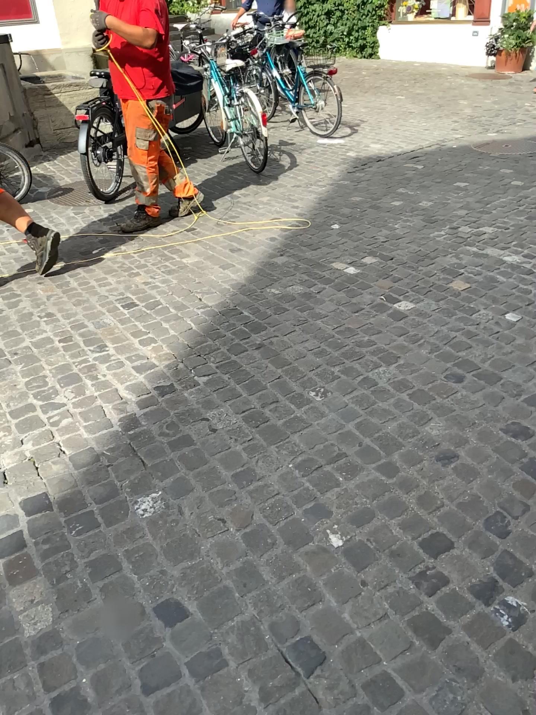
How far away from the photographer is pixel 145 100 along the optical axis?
4.02 m

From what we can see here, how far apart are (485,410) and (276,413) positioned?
82cm

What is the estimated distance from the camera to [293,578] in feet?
5.57

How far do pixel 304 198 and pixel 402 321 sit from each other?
2.12 meters

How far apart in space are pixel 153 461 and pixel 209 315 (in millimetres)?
1103

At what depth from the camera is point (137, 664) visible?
1.49m

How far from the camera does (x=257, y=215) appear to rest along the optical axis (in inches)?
175

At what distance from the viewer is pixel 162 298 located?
3275 mm

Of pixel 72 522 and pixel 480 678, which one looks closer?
pixel 480 678

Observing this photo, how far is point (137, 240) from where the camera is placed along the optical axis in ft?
13.5

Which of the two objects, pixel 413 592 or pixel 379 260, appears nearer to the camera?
pixel 413 592

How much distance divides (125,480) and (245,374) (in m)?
0.75

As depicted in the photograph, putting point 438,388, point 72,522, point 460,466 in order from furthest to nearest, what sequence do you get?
point 438,388 → point 460,466 → point 72,522

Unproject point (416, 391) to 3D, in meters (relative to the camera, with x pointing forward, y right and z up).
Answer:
(2.44, 0.62, -0.17)

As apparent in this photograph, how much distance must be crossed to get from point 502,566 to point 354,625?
48 centimetres

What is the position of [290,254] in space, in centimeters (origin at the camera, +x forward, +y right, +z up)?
(374, 15, 60)

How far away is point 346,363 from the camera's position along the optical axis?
264cm

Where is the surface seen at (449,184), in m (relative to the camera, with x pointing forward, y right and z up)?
(4.89, 1.51, 1.36)

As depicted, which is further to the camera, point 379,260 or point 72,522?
point 379,260

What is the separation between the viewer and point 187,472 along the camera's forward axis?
6.84 feet

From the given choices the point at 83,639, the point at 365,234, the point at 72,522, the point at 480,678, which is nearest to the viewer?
the point at 480,678

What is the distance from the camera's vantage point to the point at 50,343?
2912mm

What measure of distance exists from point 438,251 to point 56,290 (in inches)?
91.8
